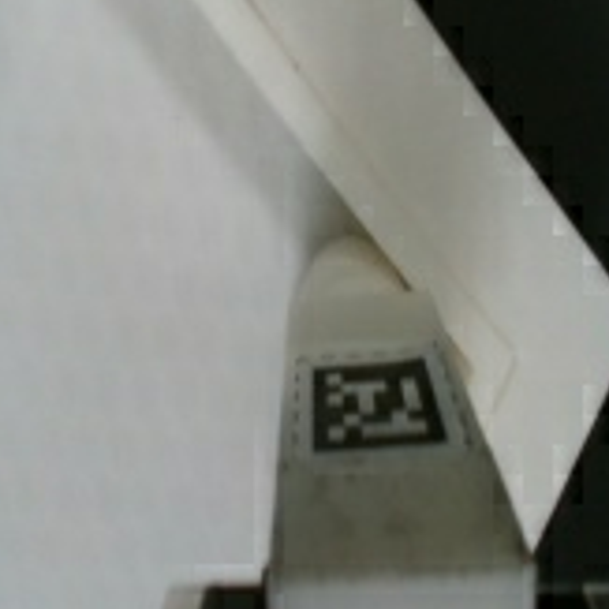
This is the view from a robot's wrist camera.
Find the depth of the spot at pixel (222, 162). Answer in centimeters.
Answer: 15.3 centimeters, roughly.
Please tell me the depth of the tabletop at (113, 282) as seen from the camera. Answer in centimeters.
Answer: Somewhere near 15.8 centimeters.
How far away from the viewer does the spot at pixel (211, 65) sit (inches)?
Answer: I'd estimate 5.9 inches.
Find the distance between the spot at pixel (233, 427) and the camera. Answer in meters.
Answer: 0.164 meters, roughly.
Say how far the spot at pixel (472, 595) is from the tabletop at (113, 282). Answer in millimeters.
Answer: Just about 119 millimeters.
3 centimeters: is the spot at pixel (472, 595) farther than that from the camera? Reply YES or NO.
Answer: YES
